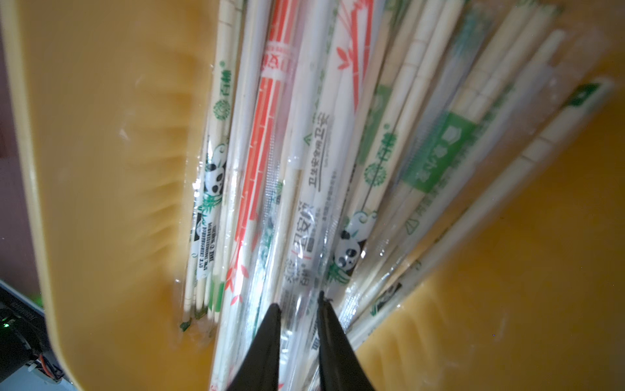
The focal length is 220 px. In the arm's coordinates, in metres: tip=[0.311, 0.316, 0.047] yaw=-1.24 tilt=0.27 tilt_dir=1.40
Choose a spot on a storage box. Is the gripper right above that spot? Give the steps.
Storage box: pixel (101, 169)
Where the gripper would land: (306, 318)
Offset right in the image: about -0.080 m
Offset up in the image: about 0.059 m
Image right, in the arm's axes = (cos(yaw), sin(yaw)) = (cos(-1.24), sin(-1.24)) = (0.325, -0.946)
Image up, in the arm's axes = (-sin(yaw), cos(yaw)) = (0.946, 0.325)
Move = offset right * image right + offset up * image up = -0.080 * (0.325, -0.946) + 0.059 * (0.946, 0.325) = (0.030, 0.095) m
Target = tip + move = (0.311, 0.316) + (0.030, 0.095) = (0.341, 0.411) m
Length of the move = sqrt(0.030^2 + 0.095^2) = 0.100 m
Lined up (within 0.02 m)? 0.100 >= 0.02, so no
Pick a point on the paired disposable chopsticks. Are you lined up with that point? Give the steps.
Paired disposable chopsticks: pixel (314, 162)
Where the gripper would land: (306, 318)
Offset right in the image: about 0.002 m
Offset up in the image: about 0.064 m
Image right, in the arm's axes = (cos(yaw), sin(yaw)) = (cos(-1.24), sin(-1.24)) = (0.325, -0.946)
Image up, in the arm's axes = (-sin(yaw), cos(yaw)) = (0.946, 0.325)
Move = offset right * image right + offset up * image up = 0.002 * (0.325, -0.946) + 0.064 * (0.946, 0.325) = (0.061, 0.019) m
Target = tip + move = (0.311, 0.316) + (0.061, 0.019) = (0.372, 0.335) m
Length of the move = sqrt(0.061^2 + 0.019^2) = 0.064 m
Lined up (within 0.02 m)? 0.064 >= 0.02, so no
